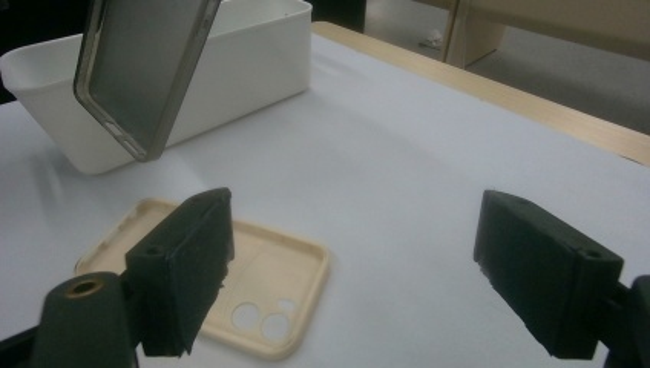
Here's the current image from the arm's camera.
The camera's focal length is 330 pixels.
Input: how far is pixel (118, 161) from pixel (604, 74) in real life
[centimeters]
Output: 234.3cm
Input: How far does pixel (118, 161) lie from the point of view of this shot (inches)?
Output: 11.8in
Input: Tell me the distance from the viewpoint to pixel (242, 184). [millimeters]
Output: 287mm
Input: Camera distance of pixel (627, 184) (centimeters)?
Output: 26.2cm
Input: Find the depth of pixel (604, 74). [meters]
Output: 1.791m
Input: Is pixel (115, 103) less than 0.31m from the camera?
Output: Yes
